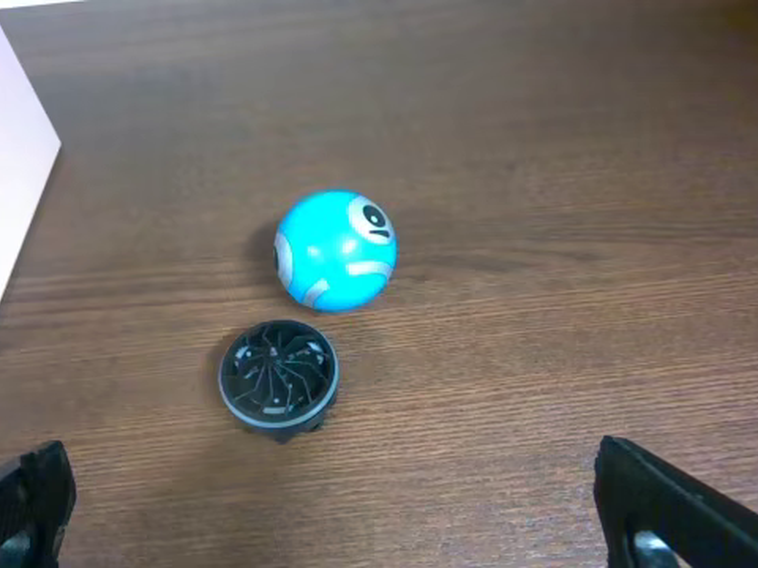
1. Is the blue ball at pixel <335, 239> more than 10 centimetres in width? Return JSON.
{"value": false}
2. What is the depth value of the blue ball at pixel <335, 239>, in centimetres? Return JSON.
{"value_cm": 23.1}
